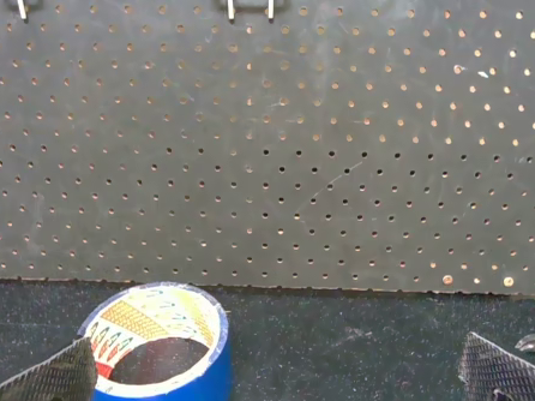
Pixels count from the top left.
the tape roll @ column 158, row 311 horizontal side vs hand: Left.
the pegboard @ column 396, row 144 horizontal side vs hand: Right.
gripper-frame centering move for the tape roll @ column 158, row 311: Left 9cm, down 11cm.
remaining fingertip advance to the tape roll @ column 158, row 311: 13cm.
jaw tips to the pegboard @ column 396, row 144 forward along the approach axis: 22cm.
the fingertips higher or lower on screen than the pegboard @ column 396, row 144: Lower.
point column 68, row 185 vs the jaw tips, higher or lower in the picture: Higher.
